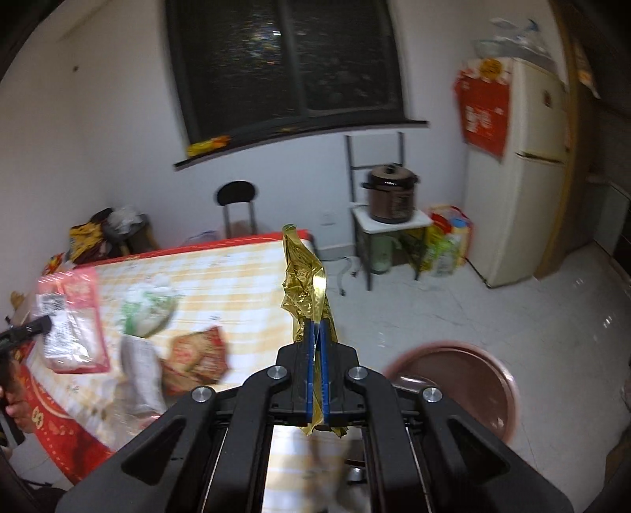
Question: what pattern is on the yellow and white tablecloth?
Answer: checked / plaid

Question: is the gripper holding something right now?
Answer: yes, it is

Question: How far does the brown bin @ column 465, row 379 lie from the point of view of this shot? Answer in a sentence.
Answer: It's roughly 1.1 feet from the lens.

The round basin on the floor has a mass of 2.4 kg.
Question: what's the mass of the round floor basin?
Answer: 2.4 kg

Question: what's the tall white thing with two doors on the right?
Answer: It's a refrigerator.

